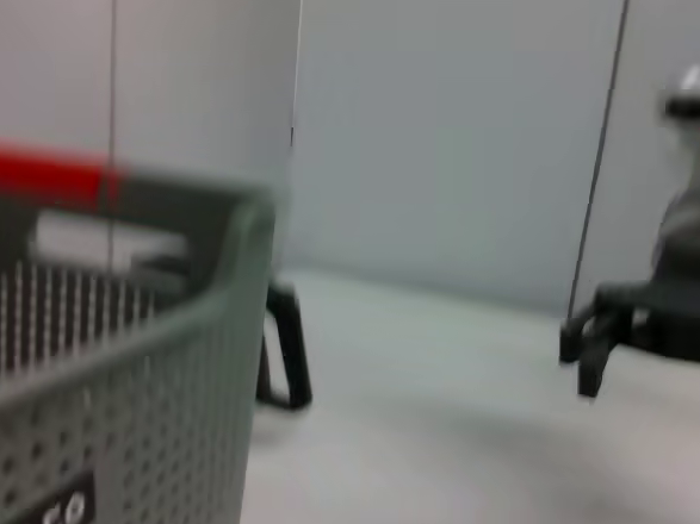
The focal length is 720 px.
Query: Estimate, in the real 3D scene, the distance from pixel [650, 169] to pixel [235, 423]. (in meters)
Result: 0.687 meters
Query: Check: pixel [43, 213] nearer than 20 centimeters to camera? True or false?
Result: False
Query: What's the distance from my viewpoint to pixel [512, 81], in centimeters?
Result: 87.8 centimeters
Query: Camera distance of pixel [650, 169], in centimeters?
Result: 85.9 centimeters
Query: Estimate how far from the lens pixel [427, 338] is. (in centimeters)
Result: 74.7 centimeters
